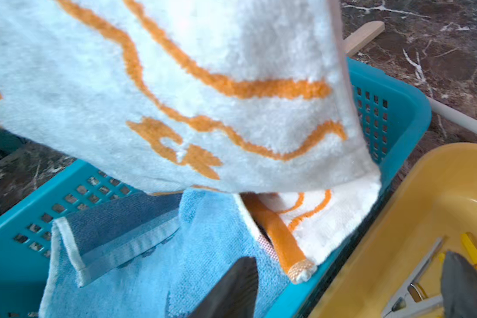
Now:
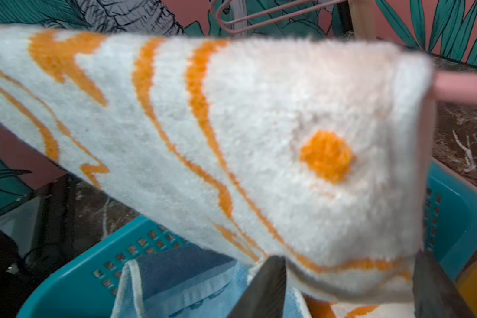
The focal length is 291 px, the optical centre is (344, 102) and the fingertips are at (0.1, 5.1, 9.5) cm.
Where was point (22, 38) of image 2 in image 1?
out of view
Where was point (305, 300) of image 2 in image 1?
[245, 205]
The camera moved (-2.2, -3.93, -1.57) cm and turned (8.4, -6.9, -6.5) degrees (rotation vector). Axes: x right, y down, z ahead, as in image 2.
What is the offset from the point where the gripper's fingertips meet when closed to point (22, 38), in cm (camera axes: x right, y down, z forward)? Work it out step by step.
Same point in image 1: out of view, so can't triangulate
Estimated depth ≈ 10.2 cm
Right of the camera = (x - centre x) · depth / focal length = (22 - 344) · 10.2 / 291 = -11.3 cm
Down from the camera = (y - centre y) · depth / focal length = (38 - 102) · 10.2 / 291 = -2.2 cm
From the fingertips = (right, down, depth) - fingertips = (-11.3, -2.2, 10.2) - (0.1, 5.1, 9.5) = (-11.4, -7.3, 0.7) cm
If I closed now, would that point be between the fingertips? no
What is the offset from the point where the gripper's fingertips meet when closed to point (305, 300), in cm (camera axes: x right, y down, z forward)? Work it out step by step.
Same point in image 1: (245, 205)
Lens distortion: small, but non-square pixels can throw off triangulation
Estimated depth ≈ 20.3 cm
Right of the camera ≈ -2.8 cm
Down from the camera ≈ 12.9 cm
From the fingertips = (right, down, depth) - fingertips = (-2.8, 12.9, 20.3) - (0.1, 5.1, 9.5) = (-2.9, 7.8, 10.8) cm
If I closed now, would that point be between the fingertips? no
